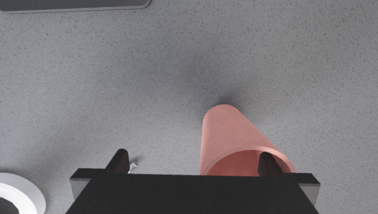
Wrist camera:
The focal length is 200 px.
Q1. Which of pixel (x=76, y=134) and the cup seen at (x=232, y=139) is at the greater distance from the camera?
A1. pixel (x=76, y=134)

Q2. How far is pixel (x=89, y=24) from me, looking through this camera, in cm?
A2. ~19.9 cm

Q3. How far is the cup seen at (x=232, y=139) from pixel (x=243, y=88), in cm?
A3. ~9.9 cm

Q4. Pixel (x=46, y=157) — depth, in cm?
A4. ~25.3 cm

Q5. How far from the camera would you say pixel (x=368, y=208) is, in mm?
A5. ~280 mm

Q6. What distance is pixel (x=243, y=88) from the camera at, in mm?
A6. ~221 mm

